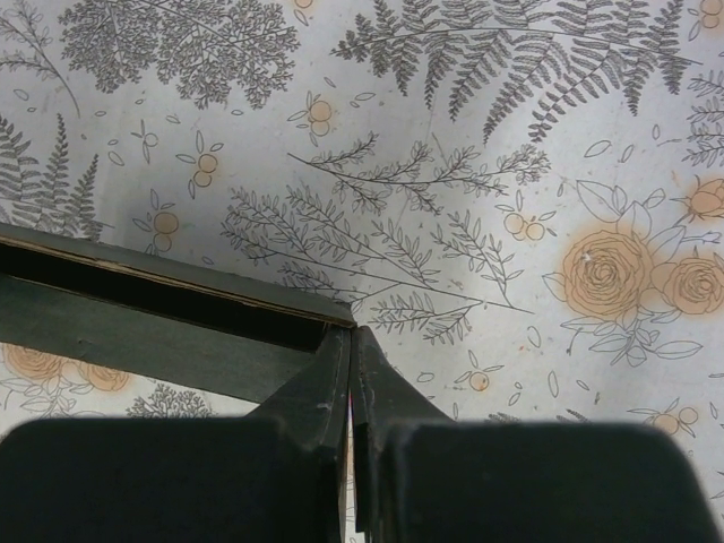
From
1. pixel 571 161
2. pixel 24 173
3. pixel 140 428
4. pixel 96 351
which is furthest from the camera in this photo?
pixel 24 173

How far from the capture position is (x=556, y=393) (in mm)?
234

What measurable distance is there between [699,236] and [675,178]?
2.9 cm

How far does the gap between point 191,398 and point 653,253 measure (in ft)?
0.769

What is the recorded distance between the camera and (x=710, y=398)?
228mm

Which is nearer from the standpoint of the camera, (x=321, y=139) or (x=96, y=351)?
(x=96, y=351)

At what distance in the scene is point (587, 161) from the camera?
22.5 centimetres

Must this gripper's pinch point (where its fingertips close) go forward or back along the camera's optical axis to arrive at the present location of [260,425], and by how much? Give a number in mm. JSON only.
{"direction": "back", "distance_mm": 114}

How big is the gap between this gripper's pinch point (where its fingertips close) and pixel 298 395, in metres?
0.060

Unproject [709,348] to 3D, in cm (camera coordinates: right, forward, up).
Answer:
(16.1, 22.6, -3.6)

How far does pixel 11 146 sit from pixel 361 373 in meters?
0.246

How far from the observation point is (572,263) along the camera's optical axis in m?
0.229

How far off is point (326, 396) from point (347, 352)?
0.031 meters

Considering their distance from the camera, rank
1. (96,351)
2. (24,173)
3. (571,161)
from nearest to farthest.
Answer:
(96,351)
(571,161)
(24,173)

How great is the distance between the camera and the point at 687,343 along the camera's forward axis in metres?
0.227

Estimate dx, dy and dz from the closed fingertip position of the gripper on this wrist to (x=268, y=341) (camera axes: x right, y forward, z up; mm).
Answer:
(-27, 10, -3)

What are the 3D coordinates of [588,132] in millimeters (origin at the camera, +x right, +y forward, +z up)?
(103, 224, 63)

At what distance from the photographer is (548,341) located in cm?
23.2

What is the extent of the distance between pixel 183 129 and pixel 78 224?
7.4 centimetres

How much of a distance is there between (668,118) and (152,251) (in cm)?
25.1

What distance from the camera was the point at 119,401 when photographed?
25.2 cm

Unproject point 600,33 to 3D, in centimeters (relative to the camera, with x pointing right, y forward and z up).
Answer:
(10.6, 22.0, 10.7)

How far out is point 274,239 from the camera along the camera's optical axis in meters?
0.239

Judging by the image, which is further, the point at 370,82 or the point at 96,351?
the point at 370,82

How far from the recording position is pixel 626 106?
0.727 ft

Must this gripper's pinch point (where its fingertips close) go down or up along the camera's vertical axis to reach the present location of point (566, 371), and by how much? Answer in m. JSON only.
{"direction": "down", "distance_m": 0.028}
